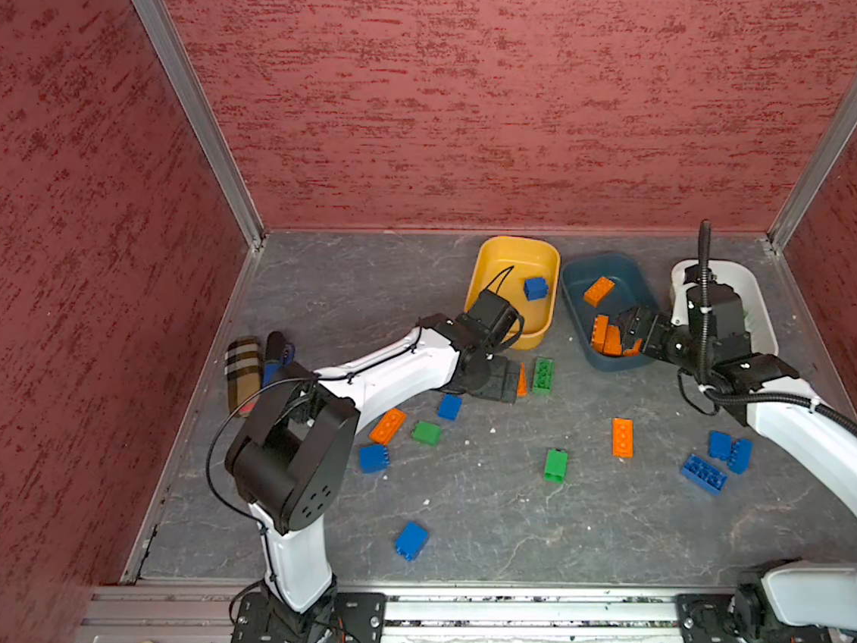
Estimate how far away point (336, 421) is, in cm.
47.8
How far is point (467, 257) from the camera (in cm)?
119.9
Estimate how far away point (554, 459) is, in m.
0.880
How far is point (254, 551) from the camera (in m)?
0.821
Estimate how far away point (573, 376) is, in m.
1.011
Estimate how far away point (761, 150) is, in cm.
110.7
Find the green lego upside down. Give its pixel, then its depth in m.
(545, 368), 1.003 m
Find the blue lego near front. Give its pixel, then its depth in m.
(411, 537), 0.833 m
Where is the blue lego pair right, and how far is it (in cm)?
(737, 453), 89.7 cm
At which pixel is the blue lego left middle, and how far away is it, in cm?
(373, 458), 88.9 cm
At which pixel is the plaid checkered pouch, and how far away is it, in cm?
(243, 359), 99.1 cm
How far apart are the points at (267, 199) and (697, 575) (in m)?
1.080
